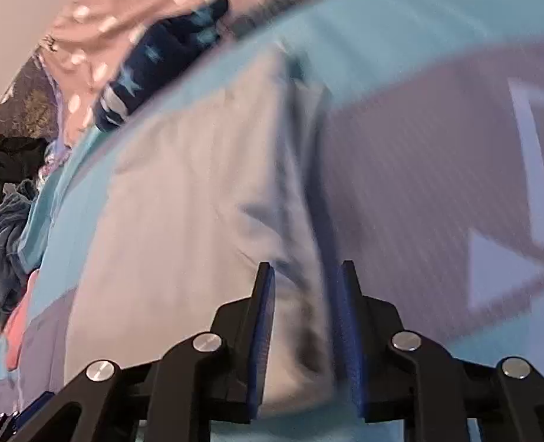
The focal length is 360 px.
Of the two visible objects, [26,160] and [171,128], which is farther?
[26,160]

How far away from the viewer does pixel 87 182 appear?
1.690 feet

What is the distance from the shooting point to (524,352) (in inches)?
4.06

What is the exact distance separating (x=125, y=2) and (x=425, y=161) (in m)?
1.277

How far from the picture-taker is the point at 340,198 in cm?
19.5

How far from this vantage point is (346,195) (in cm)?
19.3

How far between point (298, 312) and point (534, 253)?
0.104m

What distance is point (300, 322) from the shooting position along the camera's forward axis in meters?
0.155

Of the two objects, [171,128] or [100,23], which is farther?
[100,23]

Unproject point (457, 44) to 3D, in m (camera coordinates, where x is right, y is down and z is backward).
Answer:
(0.131, -0.124, -0.211)

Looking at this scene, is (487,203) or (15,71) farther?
(15,71)

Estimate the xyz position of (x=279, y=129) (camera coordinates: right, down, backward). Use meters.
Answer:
(0.004, -0.058, -0.226)

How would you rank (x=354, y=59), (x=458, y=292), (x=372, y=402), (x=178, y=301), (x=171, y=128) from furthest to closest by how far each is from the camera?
(x=171, y=128) → (x=354, y=59) → (x=178, y=301) → (x=458, y=292) → (x=372, y=402)

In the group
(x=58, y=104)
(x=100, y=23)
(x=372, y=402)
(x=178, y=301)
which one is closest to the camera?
(x=372, y=402)

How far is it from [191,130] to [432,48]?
234 mm

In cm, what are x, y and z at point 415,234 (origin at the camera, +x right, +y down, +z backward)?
(6.5, 0.7, -15.7)

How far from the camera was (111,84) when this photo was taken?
593 millimetres

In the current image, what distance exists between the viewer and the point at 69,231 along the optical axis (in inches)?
18.02

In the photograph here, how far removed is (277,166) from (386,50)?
134 mm

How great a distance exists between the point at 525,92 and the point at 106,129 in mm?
762

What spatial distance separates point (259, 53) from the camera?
37.1cm

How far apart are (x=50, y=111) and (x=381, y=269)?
1558 mm

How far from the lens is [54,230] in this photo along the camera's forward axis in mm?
535
